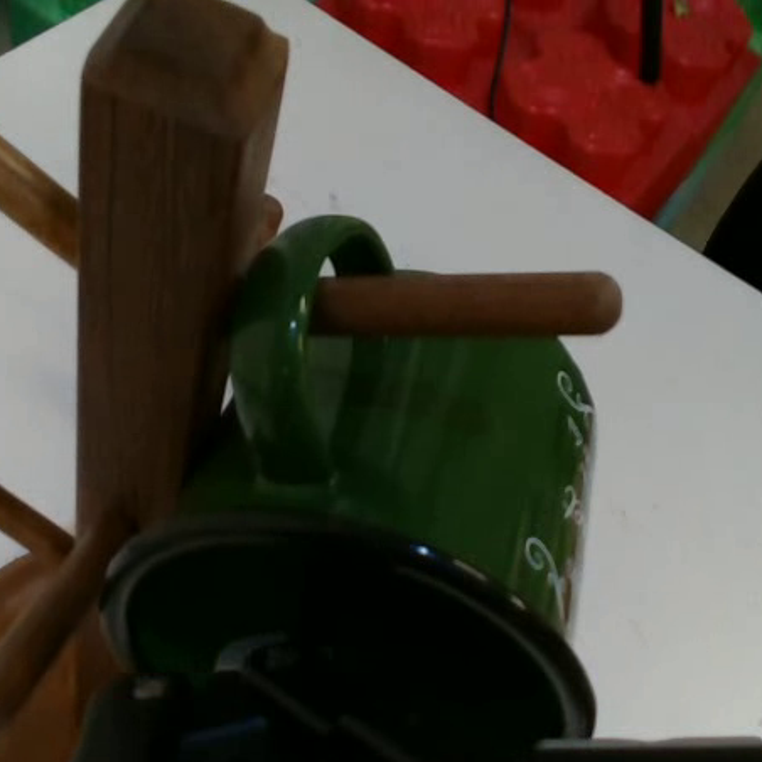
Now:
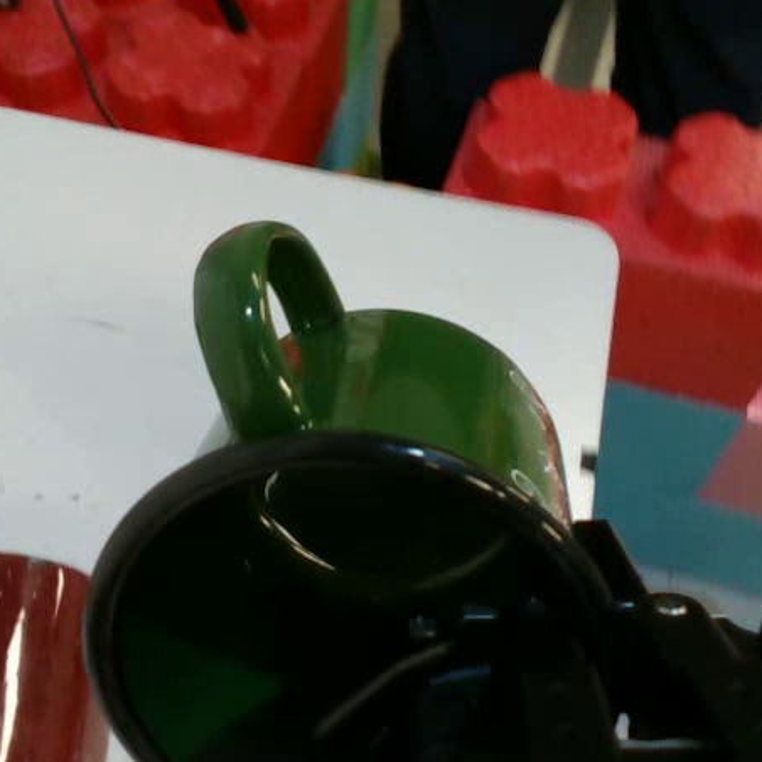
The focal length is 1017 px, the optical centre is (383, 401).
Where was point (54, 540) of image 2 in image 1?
hidden
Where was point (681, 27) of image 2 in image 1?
out of view
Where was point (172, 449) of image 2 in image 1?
hidden
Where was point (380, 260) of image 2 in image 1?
[754, 382]
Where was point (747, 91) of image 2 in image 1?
out of view
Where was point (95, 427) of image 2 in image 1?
hidden
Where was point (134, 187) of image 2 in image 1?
[517, 201]
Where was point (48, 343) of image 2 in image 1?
hidden
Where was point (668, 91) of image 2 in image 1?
out of view
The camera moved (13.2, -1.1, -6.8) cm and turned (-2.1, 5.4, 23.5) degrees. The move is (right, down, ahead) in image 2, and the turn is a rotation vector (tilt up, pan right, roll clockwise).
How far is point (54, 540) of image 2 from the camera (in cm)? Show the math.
In image 1: hidden, so can't triangulate
Depth by eye ≈ 52.6 cm
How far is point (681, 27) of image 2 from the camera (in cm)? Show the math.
In image 1: out of view, so can't triangulate
Depth by eye ≈ 87.5 cm
